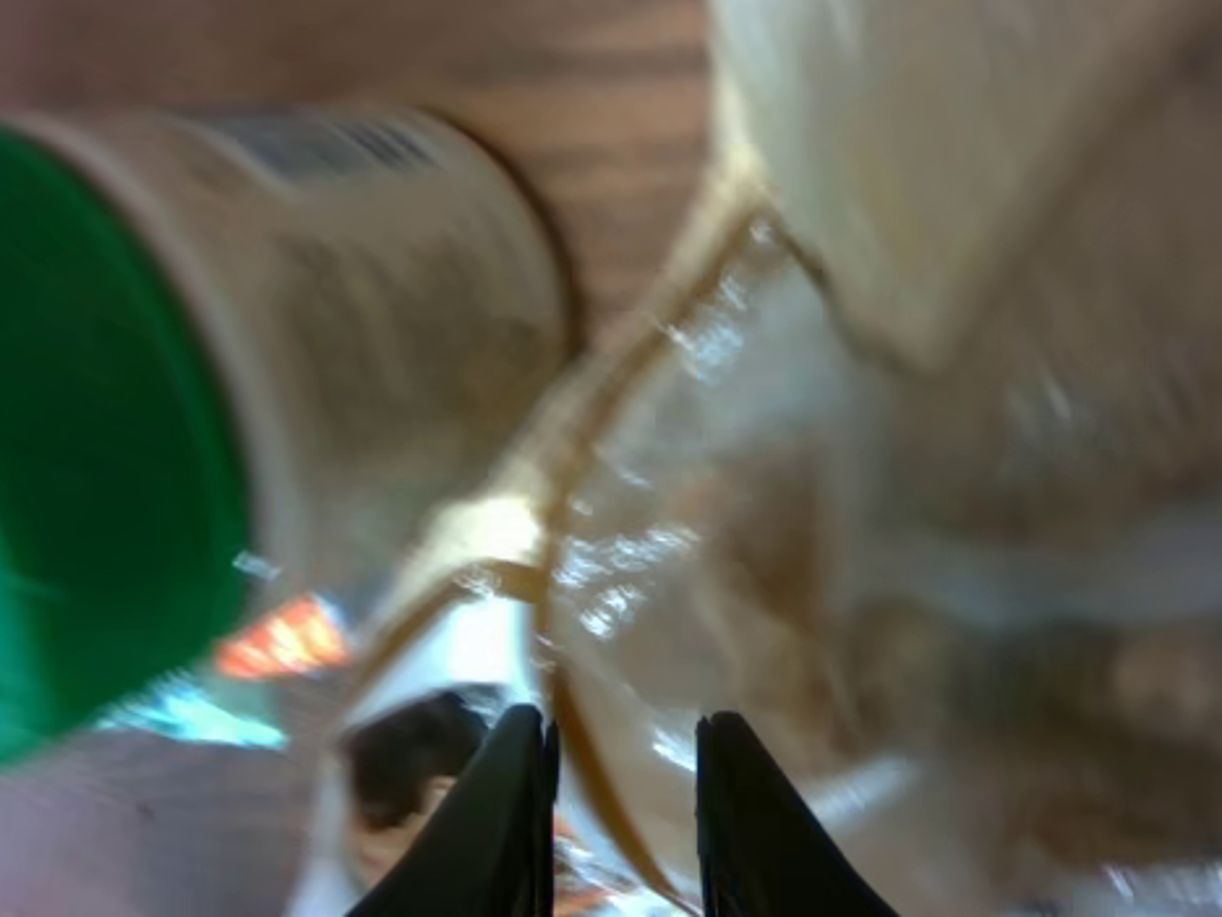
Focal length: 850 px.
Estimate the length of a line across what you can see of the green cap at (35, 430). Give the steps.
Physical size ≈ 5.6 cm
Edge pixels: (35, 147), (35, 748)
Apparent size = 748 − 147 = 601 px
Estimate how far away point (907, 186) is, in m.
0.10
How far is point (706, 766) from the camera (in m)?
0.08
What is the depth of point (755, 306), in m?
0.11
